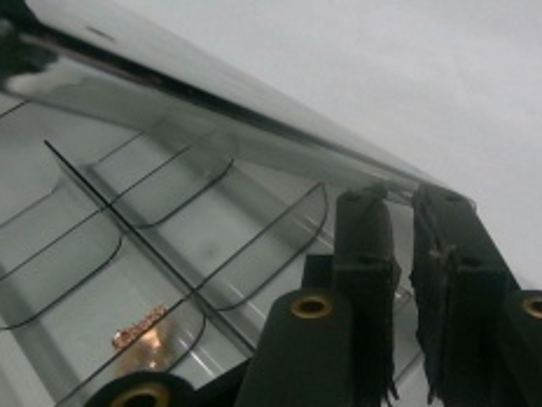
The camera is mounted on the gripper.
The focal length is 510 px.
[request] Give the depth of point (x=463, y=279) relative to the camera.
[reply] approx. 74 mm
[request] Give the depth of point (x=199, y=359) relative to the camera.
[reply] approx. 179 mm
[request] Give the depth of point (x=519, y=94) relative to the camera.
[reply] approx. 228 mm
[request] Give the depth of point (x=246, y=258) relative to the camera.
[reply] approx. 202 mm
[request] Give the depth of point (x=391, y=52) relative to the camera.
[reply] approx. 271 mm
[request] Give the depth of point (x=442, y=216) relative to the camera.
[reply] approx. 89 mm
